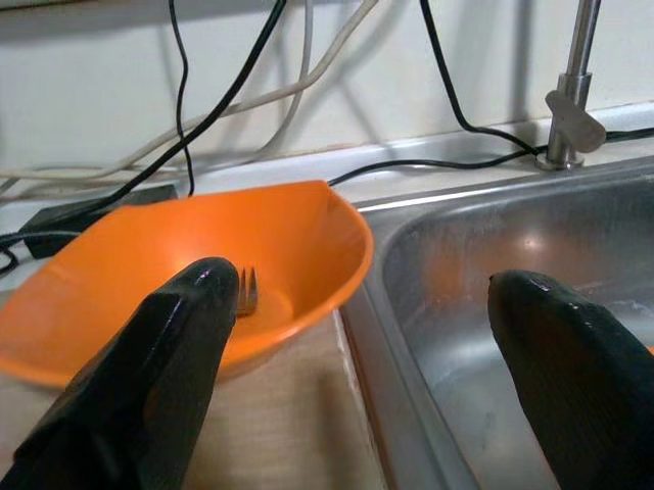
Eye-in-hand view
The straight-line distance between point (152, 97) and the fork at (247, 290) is 23.6 centimetres.
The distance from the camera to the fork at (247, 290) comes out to 28.0 centimetres.
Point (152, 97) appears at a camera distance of 39.4 centimetres.
